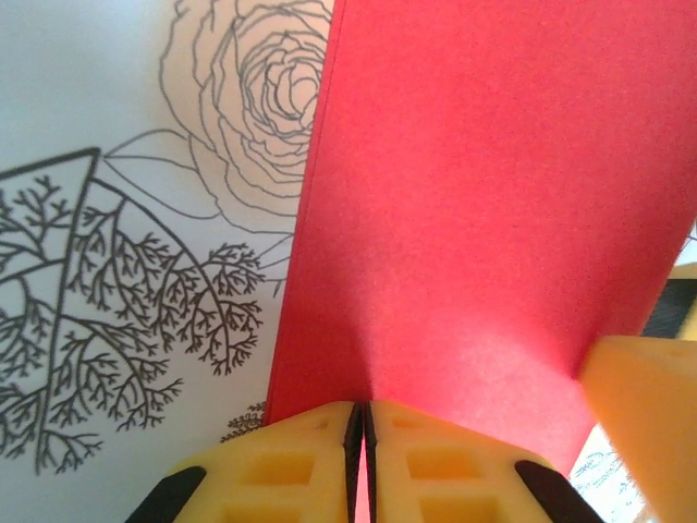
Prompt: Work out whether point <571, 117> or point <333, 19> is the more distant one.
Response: point <571, 117>

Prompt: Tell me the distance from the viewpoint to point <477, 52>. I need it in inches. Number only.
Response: 2.9

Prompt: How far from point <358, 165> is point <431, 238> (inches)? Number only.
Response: 0.9

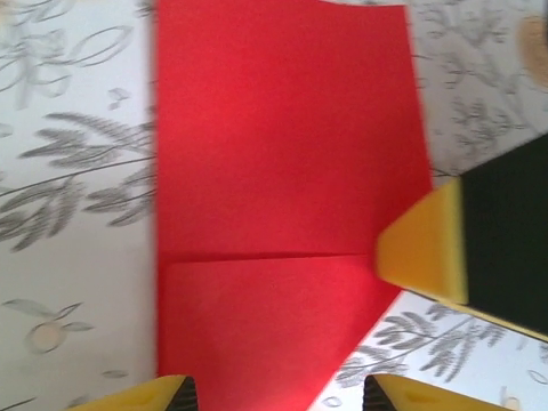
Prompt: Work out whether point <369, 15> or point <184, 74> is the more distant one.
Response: point <369, 15>

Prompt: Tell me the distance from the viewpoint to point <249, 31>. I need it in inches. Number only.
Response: 6.2

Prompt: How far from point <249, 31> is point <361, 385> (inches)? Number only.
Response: 5.2

